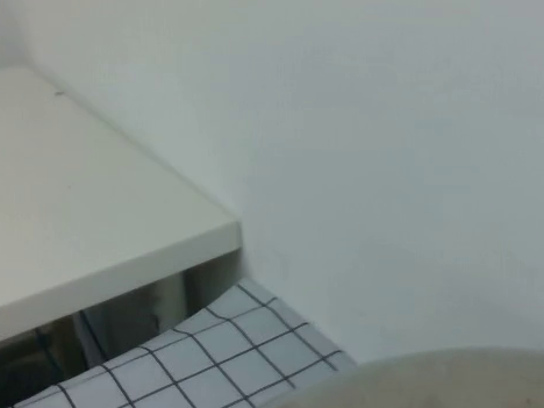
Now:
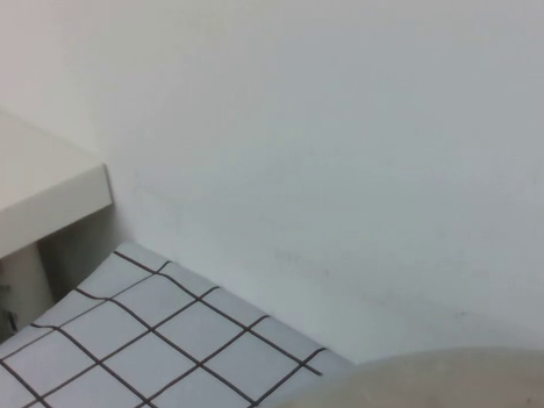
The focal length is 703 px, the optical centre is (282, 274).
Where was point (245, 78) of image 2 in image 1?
[343, 190]
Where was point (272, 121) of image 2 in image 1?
[357, 221]
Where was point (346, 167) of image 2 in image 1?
[401, 261]
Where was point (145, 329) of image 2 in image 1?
[251, 346]
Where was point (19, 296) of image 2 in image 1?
[164, 306]
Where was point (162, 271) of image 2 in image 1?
[269, 305]
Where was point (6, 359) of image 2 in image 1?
[155, 352]
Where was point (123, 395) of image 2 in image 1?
[230, 391]
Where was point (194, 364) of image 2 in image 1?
[281, 377]
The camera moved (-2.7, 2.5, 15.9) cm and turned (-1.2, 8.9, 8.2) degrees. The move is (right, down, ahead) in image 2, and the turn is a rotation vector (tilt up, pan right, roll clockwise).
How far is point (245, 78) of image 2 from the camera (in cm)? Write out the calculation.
In image 1: (343, 190)
Lens distortion: small
Without the rotation = (343, 190) rotated by (1.2, -8.9, -8.2) degrees = (220, 175)
Parallax in y = 175 - 78 = 97 px
Pixels from centre = 175 - 274 = -99 px
Depth = (focal length * move down - pixels from centre * move ahead) / parallax = (703 * 2.5 - (-99) * 15.9) / 97 = (1757.5 - (-1574.1)) / 97 = 3331.6 / 97 = 34.3 cm
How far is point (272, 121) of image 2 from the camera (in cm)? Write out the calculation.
In image 1: (357, 221)
Lens distortion: small
Without the rotation = (357, 221) rotated by (1.2, -8.9, -8.2) degrees = (239, 204)
Parallax in y = 204 - 121 = 83 px
Pixels from centre = 204 - 274 = -70 px
Depth = (focal length * move down - pixels from centre * move ahead) / parallax = (703 * 2.5 - (-70) * 15.9) / 83 = (1757.5 - (-1113)) / 83 = 2870.5 / 83 = 34.6 cm
